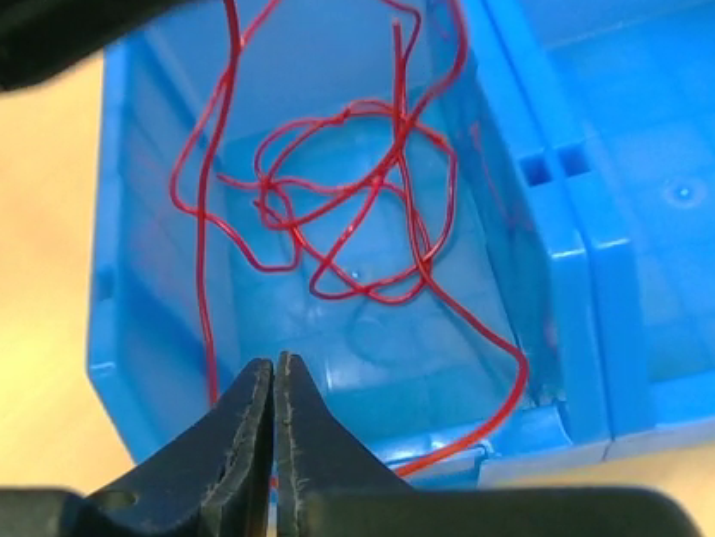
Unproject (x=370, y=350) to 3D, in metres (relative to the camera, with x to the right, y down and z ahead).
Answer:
(0.005, 0.036, 0.303)

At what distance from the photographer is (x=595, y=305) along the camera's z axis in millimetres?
194

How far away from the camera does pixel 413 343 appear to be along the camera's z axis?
0.985 feet

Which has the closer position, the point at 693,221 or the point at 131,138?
the point at 131,138

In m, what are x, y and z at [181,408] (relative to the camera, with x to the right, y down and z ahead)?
(-0.064, 0.050, 0.239)

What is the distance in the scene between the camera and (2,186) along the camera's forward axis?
1.369ft

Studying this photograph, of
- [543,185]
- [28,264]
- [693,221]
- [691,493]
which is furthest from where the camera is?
[28,264]

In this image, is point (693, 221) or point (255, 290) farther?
point (255, 290)

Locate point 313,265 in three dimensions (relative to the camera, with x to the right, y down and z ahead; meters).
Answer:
(-0.022, -0.001, 0.330)

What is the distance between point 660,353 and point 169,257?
0.198 m

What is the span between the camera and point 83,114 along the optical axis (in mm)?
434

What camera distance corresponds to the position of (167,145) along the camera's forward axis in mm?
299

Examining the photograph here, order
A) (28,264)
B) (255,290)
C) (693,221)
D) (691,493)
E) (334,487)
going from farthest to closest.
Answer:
(28,264)
(255,290)
(693,221)
(691,493)
(334,487)

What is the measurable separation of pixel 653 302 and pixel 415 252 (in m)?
0.102

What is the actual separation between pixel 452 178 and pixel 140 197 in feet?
0.497

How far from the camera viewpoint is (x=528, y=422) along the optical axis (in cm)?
22.1

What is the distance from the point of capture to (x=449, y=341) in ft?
0.975

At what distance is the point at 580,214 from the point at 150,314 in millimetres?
143

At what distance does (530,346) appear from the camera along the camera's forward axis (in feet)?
0.839

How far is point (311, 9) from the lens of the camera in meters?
0.320

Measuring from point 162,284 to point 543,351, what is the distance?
0.452 ft

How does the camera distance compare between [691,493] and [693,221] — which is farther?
[693,221]

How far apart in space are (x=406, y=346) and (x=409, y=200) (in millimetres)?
75
